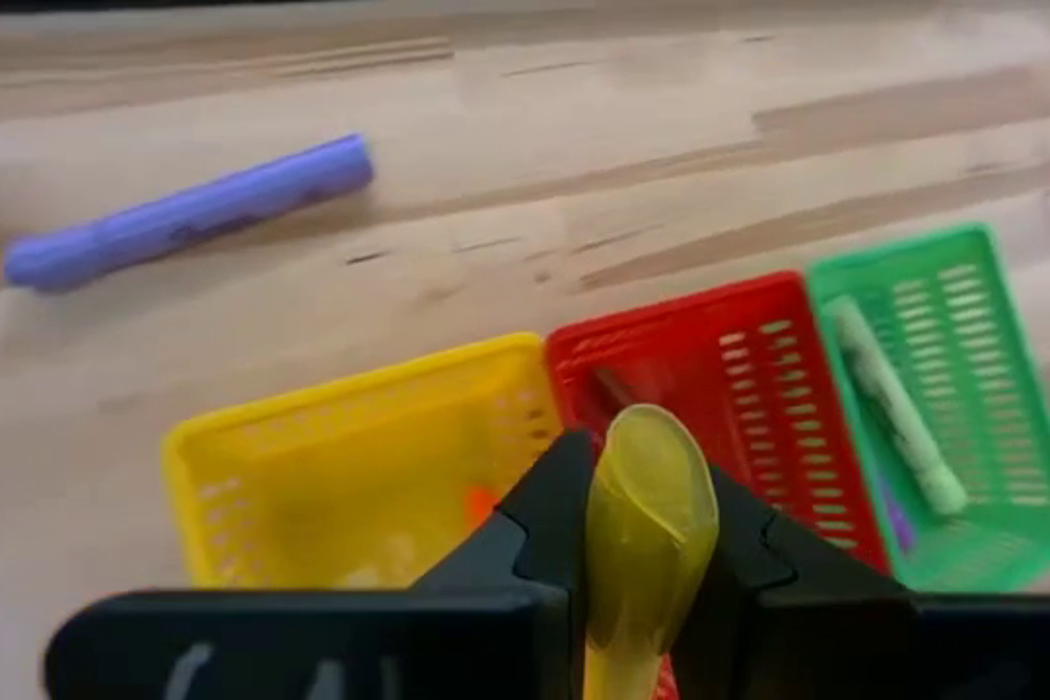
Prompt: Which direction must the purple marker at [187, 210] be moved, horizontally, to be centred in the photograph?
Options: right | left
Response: right

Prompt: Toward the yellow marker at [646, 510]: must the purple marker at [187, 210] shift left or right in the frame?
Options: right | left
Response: right

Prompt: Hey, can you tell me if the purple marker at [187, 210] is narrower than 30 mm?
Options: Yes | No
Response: Yes

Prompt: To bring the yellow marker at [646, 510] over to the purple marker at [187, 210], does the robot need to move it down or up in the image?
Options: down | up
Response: up

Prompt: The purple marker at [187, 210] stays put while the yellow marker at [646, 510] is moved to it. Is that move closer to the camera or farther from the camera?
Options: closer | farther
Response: farther

